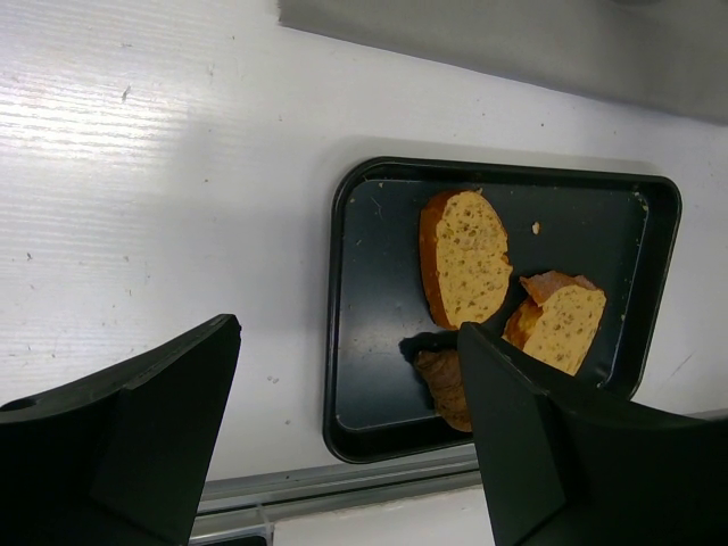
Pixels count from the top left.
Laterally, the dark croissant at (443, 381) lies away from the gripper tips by 2.7 inches right.
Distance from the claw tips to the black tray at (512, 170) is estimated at 9.8 inches.
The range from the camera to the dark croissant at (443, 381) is 14.1 inches.
